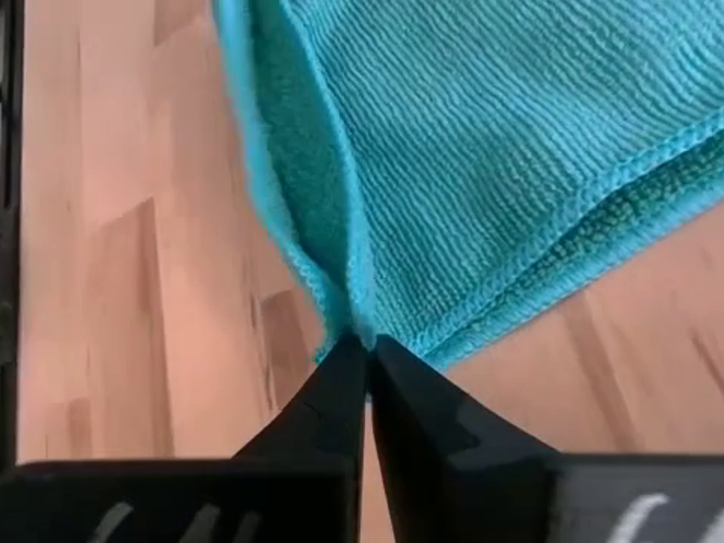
Measured in 3D, the distance from point (80, 204) to point (322, 386) is 18.6 cm.
Going straight from point (52, 35) to point (412, 343) covers 26.9 cm.
Of point (198, 198) and point (548, 180), the one sitting further away is point (198, 198).
Point (80, 204) sits 21.0 cm from the camera.
